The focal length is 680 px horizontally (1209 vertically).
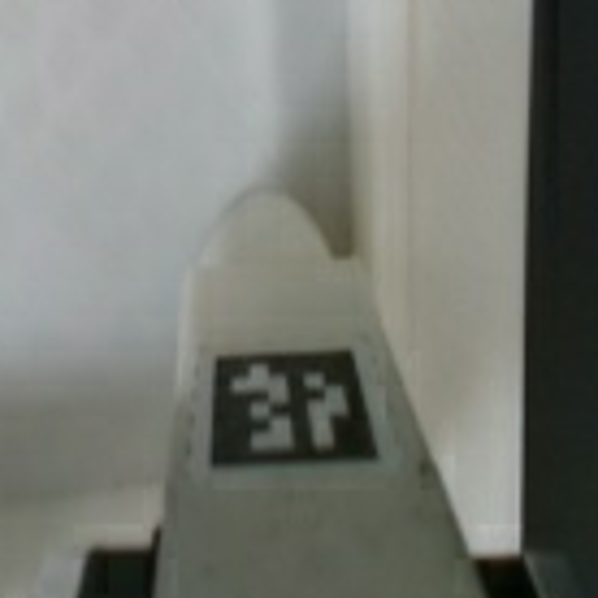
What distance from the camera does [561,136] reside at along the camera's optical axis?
153 millimetres

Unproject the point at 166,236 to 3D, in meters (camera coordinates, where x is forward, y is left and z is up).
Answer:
(0.147, 0.029, 0.008)

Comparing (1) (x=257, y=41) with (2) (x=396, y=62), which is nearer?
(2) (x=396, y=62)

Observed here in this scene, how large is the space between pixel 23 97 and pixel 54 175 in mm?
11

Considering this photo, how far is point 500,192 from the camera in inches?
4.94

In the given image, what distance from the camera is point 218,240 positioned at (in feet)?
0.480

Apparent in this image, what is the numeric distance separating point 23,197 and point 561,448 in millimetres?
126

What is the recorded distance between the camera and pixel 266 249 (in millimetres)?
143

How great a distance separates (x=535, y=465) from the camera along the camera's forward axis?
0.165 m

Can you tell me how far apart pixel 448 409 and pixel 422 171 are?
26 millimetres

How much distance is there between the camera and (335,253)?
15.1 cm

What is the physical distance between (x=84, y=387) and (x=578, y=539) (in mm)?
117

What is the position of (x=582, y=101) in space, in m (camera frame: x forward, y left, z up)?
(0.153, -0.061, 0.024)

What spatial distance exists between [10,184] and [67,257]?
0.048ft

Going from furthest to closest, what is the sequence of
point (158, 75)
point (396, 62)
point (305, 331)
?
point (158, 75), point (396, 62), point (305, 331)

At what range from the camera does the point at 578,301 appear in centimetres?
16.0

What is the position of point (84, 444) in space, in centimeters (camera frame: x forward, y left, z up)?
(15.2, 4.8, -1.8)

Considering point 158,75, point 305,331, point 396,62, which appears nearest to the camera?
point 305,331

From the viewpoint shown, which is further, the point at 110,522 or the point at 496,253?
the point at 110,522

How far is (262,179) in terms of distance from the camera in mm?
147

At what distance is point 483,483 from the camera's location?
0.134 meters

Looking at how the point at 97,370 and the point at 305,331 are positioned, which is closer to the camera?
the point at 305,331

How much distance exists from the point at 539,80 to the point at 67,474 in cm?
11.5
